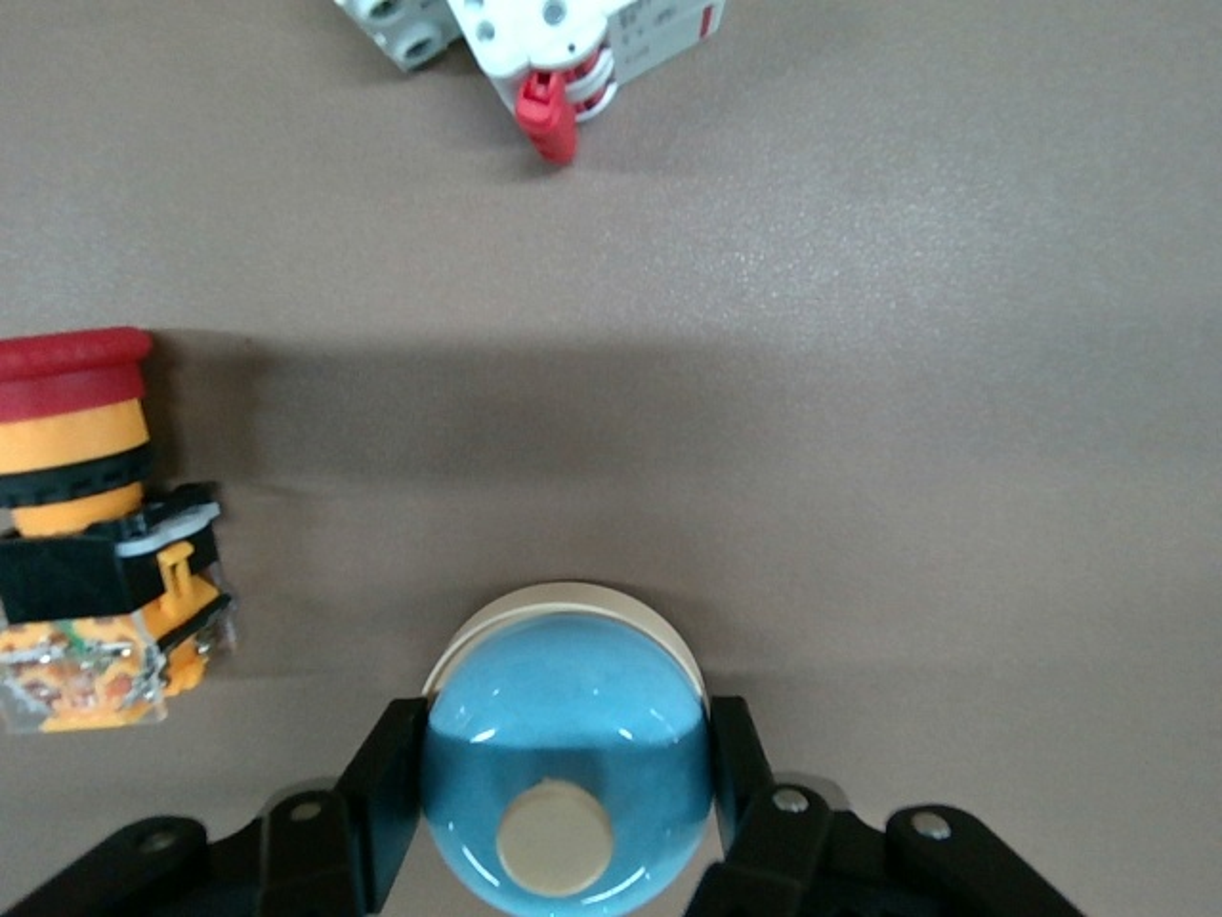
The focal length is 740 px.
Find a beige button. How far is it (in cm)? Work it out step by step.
Position in the image: (556, 841)
Edge pixels: (515, 880), (596, 799)
Size in the image = sqrt((596 - 515)^2 + (880 - 799)^2) = 115 px
Real size: about 1.9 cm
Depth = focal length * real size / size in the image = 740 * 1.9 / 115 = 12.2 cm
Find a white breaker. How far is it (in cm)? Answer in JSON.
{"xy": [535, 39], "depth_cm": 11.2}
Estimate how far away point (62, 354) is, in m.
0.131
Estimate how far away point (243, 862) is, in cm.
10.8
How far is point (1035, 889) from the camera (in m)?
0.092
